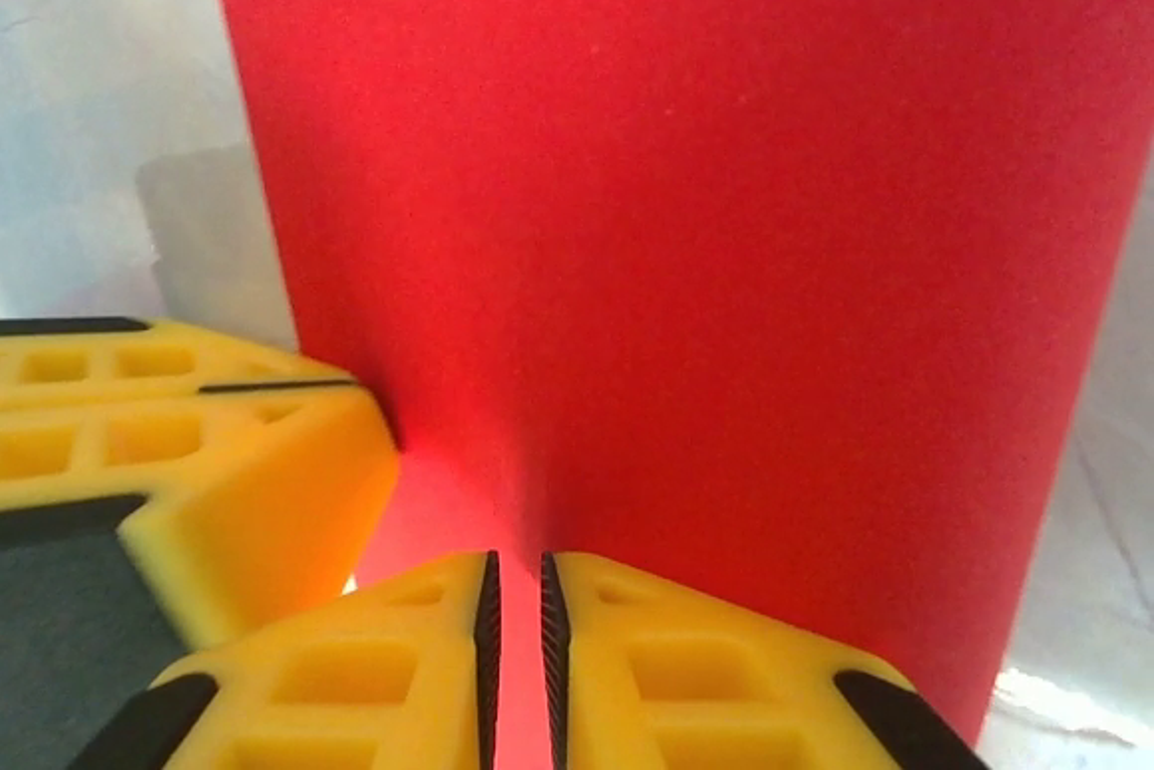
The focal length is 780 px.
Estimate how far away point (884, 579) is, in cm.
7.7
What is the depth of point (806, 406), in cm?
7.3
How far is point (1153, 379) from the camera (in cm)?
6.4
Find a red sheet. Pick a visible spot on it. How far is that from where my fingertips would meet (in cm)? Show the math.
Where the fingertips would meet: at (520, 590), depth ~ 9.3 cm
Red sheet: at (701, 148), depth ~ 6.9 cm
Forward = object depth - fingertip depth = 6.9 - 9.3 = -2.4 cm
Right of the fingertips ~ 1.5 cm
Down from the fingertips ~ -4.8 cm
Total distance = sqrt(forward**2 + right**2 + down**2) = sqrt((-2.4)**2 + 1.5**2 + (-4.8)**2) = 5.6 cm
